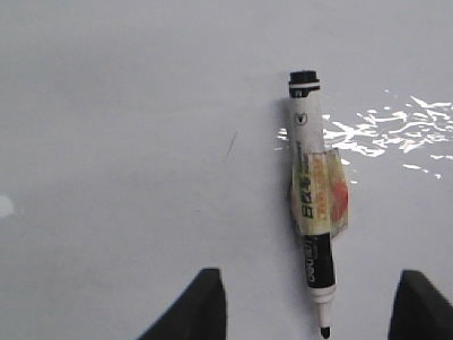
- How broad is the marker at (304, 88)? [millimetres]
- About 15 mm
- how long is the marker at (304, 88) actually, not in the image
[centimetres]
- About 13.4 cm
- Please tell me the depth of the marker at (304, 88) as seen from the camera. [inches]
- About 9.9 in
